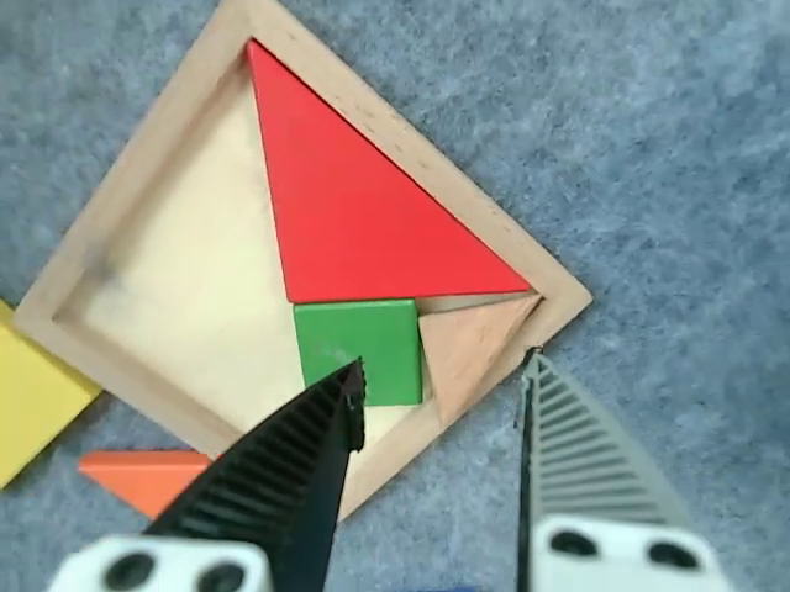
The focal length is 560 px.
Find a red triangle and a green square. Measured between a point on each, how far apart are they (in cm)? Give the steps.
Red triangle: at (358, 210), depth ≈ 14.7 cm
Green square: at (365, 345), depth ≈ 16.3 cm
Difference across the image ≈ 3.7 cm
Depth difference = 16.3 − 14.7 = 1.6 cm
Total distance = √(difference across the image² + depth difference²) = √(3.7² + 1.6²) = 4.0 cm
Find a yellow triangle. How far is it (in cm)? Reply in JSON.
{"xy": [31, 401], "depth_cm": 17.7}
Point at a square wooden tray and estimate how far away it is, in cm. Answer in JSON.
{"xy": [407, 158], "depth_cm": 14.2}
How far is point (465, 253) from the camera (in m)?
0.151
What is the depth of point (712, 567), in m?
0.070
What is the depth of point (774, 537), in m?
0.194
